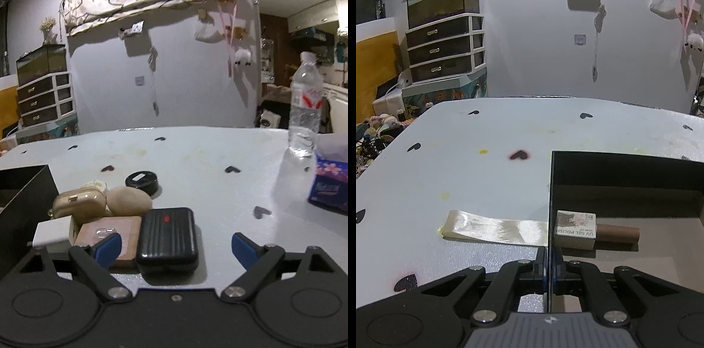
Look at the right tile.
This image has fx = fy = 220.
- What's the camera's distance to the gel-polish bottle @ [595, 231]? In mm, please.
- 192 mm
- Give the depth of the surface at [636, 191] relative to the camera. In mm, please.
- 240 mm
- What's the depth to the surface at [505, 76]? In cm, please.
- 107.0 cm
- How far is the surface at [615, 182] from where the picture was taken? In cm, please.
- 23.6 cm
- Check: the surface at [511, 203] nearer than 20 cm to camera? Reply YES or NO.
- NO
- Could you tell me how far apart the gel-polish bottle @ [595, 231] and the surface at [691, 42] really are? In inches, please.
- 44.3 in
